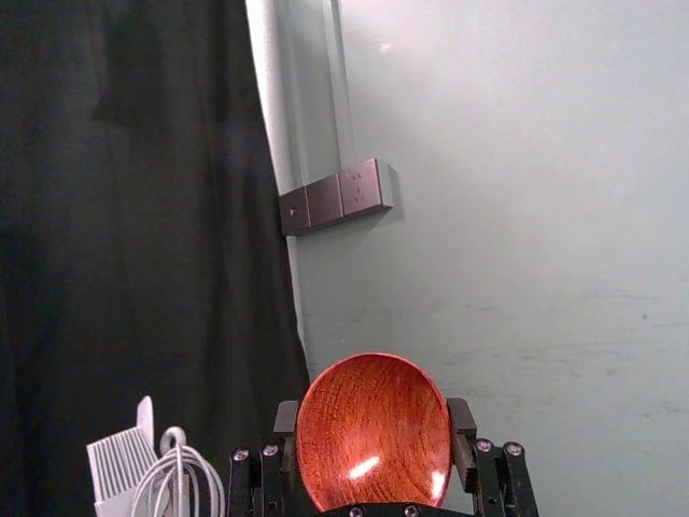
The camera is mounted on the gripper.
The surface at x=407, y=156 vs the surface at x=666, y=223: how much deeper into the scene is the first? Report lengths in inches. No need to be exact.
The depth of the surface at x=407, y=156 exceeds that of the surface at x=666, y=223 by 9 inches.
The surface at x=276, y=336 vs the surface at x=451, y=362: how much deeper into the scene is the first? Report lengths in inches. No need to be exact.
The depth of the surface at x=276, y=336 exceeds that of the surface at x=451, y=362 by 7 inches.
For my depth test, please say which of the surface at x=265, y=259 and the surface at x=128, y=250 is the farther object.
Of the surface at x=265, y=259 and the surface at x=128, y=250, the one farther from the camera is the surface at x=265, y=259.
